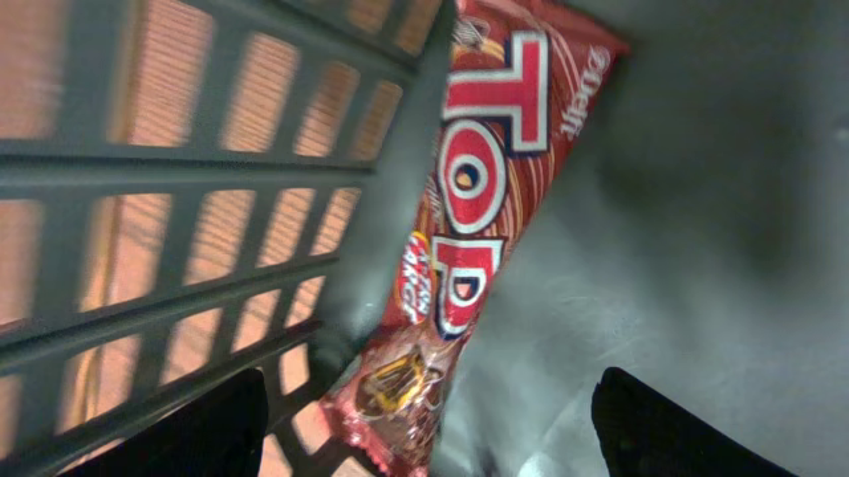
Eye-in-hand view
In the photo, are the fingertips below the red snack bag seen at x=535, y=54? Yes.
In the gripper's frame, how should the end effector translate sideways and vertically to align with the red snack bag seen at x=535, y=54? Right by 31 millimetres; up by 66 millimetres.
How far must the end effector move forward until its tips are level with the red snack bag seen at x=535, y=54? 63 millimetres.
